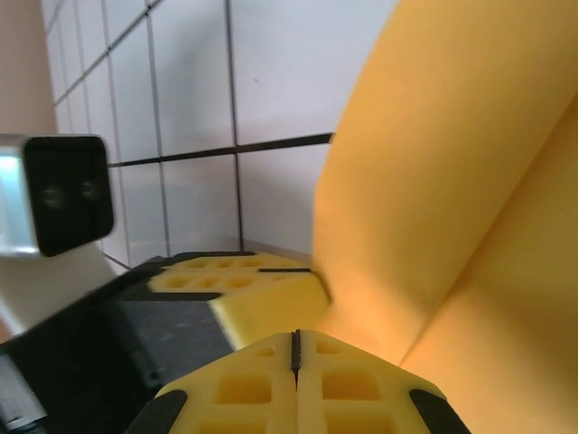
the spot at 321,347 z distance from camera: 81 mm
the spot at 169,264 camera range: 156 mm
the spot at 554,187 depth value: 82 mm
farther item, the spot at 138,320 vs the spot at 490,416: The spot at 138,320
